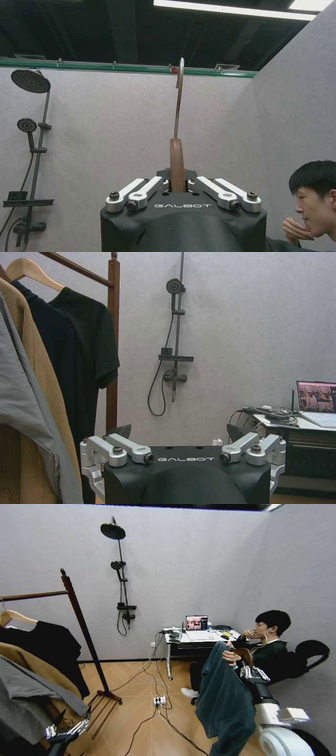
- Measured from the camera, is the surface at (143, 32) farther than the surface at (105, 178)? (yes/no)
- yes
- Ranking the surface at (301, 113) and the surface at (24, 23) by distance from the camera, which comes out farther?
- the surface at (24, 23)
- I'd like the distance from the camera to the surface at (34, 58).
- roughly 3.82 meters
- How far would I have to move to get from the surface at (143, 32) to the surface at (105, 178) in a straight line?
- roughly 3.41 meters
- How much more remote from the camera is the surface at (27, 16) than the surface at (75, 238)?
- roughly 2.20 meters
